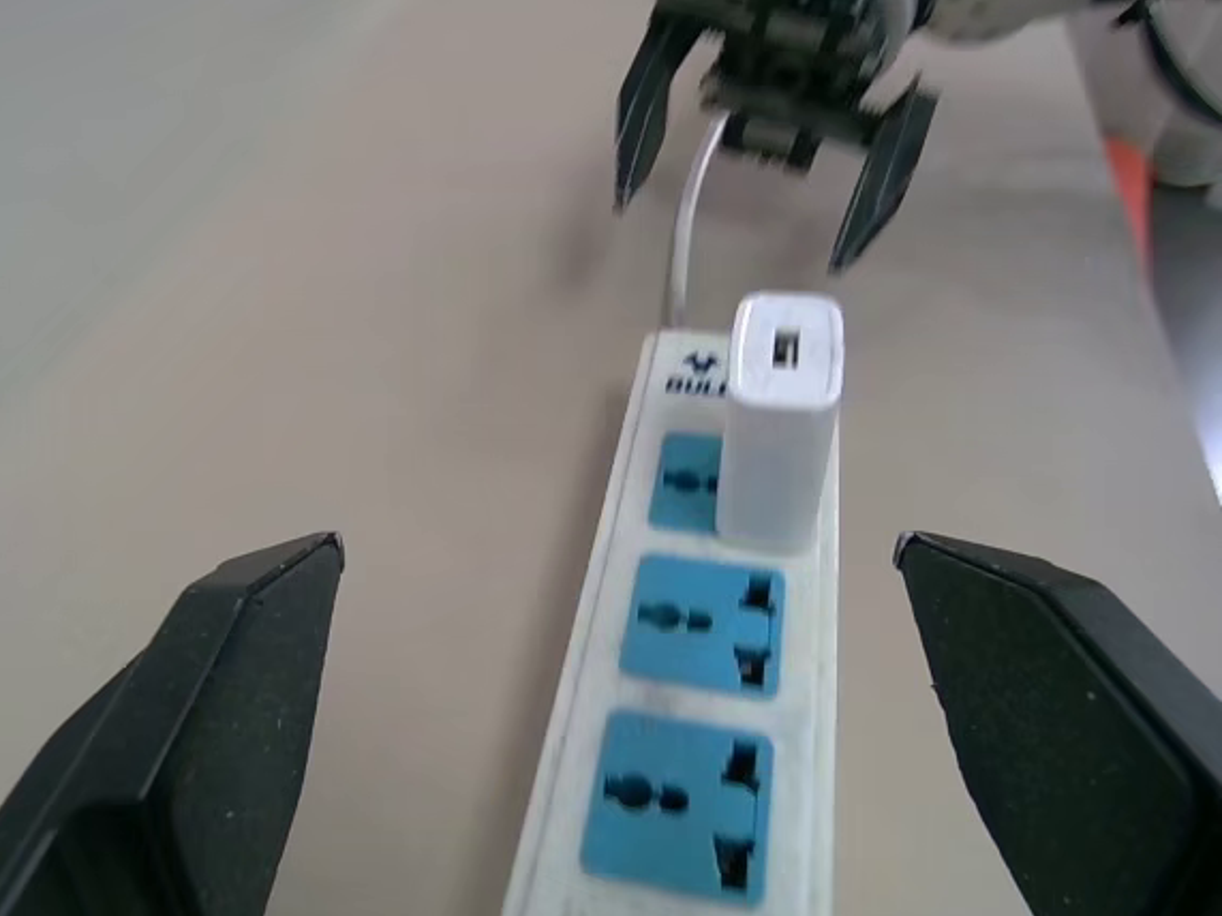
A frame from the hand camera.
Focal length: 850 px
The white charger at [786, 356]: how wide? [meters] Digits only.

0.023

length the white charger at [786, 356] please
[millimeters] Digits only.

62

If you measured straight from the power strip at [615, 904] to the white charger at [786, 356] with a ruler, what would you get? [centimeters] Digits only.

12.1

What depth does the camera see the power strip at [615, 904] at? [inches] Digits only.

6.3

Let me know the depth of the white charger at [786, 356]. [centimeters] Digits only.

19.1

